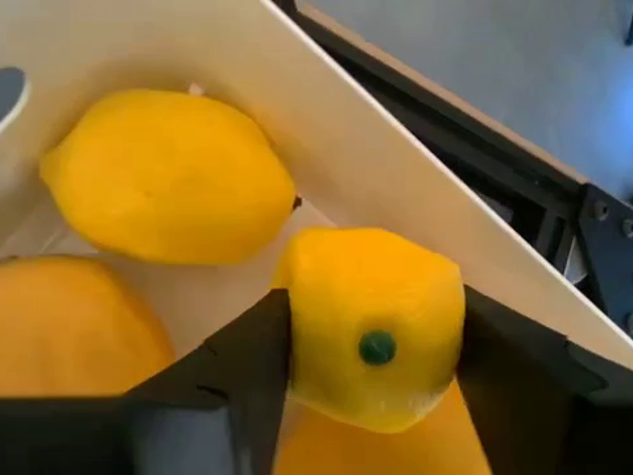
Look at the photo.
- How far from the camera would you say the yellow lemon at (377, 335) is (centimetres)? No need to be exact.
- 8 centimeters
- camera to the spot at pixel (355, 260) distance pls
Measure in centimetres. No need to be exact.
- 9 centimeters
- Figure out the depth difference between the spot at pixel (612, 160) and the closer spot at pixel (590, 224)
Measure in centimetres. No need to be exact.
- 121 centimeters
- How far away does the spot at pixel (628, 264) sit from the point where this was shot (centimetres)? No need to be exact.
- 20 centimeters
